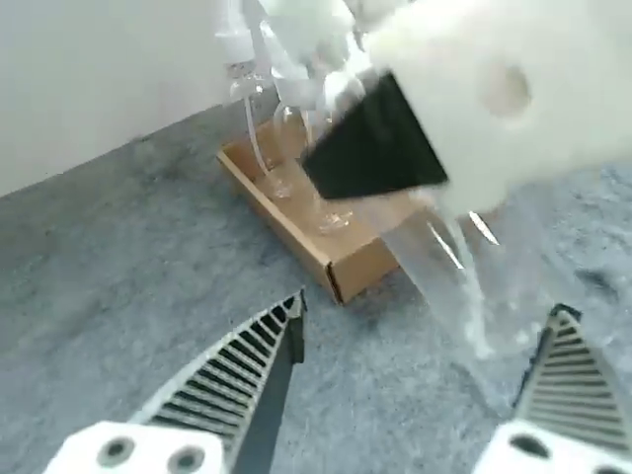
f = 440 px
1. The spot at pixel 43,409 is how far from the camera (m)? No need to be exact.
0.27
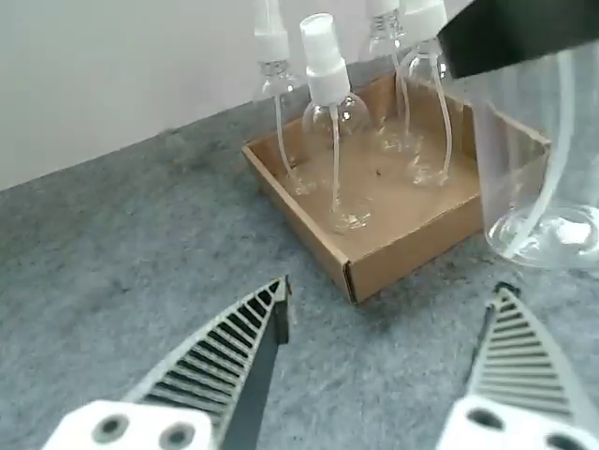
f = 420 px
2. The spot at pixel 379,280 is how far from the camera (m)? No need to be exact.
0.25
